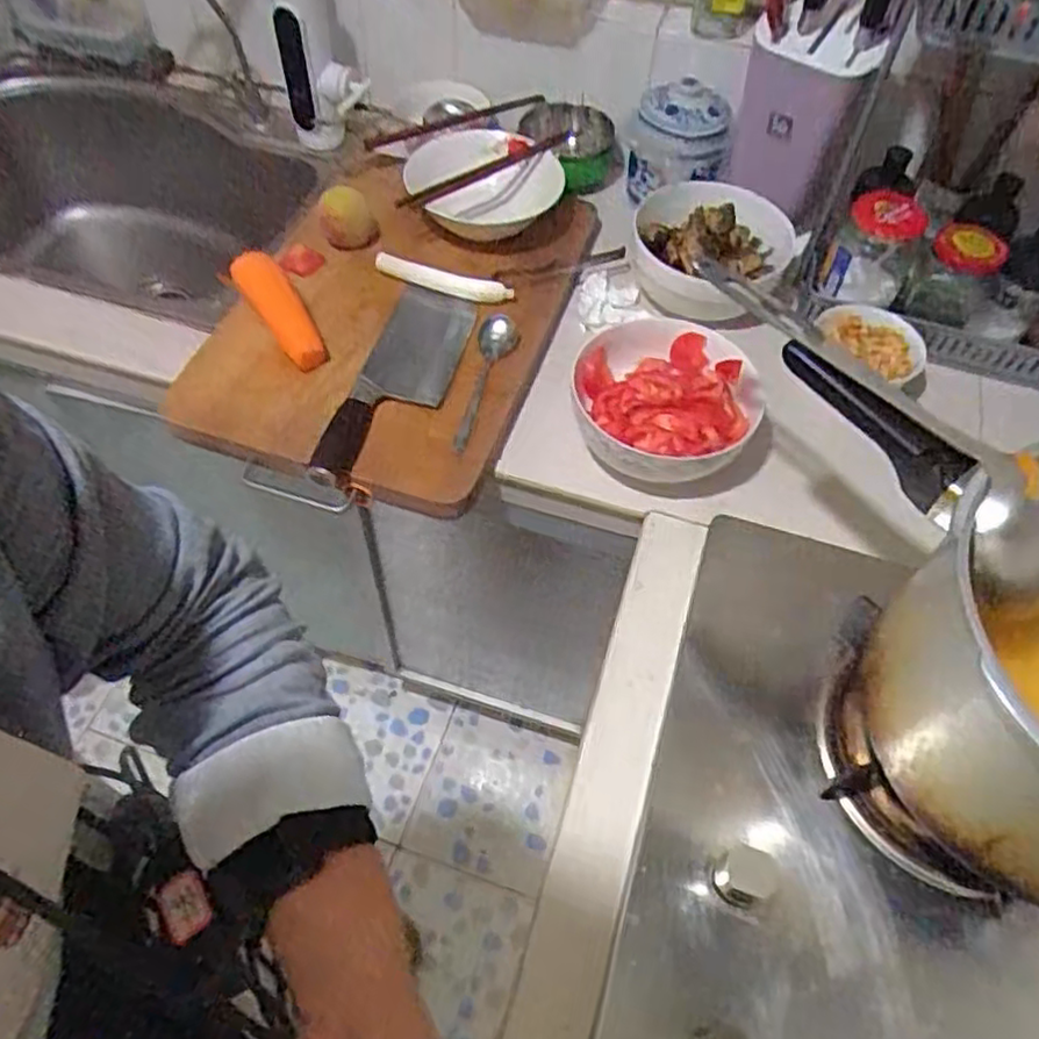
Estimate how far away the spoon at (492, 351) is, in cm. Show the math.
Edge pixels: (514, 323), (454, 444)
Actual size parallel to the image plane ≈ 13.5 cm
Size in the image = √((514 - 454)² + (444 - 323)²) = 135 px
Focal length ≈ 780 px
Depth = focal length × actual size / size in the image = 780 × 13.5 / 135 = 78.0 cm
